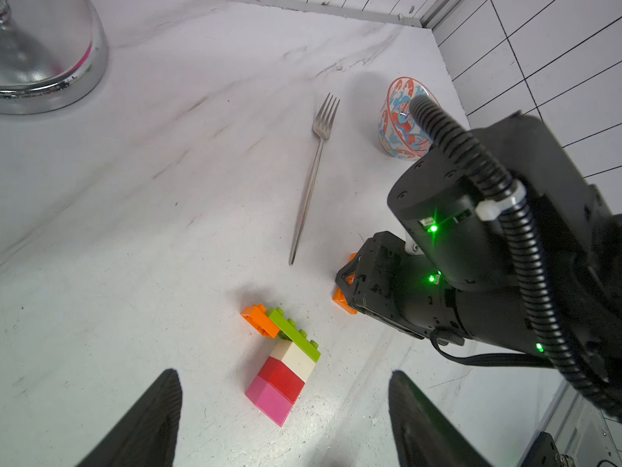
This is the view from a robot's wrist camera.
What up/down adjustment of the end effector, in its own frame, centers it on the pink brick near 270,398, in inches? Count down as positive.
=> 5.1
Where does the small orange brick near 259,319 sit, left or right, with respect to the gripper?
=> left
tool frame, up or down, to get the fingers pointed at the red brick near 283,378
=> down
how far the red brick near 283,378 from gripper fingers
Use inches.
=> 6.1
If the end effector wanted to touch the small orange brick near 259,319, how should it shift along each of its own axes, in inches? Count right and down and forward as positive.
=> [-1.0, 3.2, 4.5]
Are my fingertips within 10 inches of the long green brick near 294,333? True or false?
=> True
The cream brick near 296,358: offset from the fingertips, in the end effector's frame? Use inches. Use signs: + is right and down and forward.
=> [0.3, 4.6, 4.1]
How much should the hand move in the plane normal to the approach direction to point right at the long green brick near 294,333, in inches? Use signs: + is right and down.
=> [0.3, 4.0]
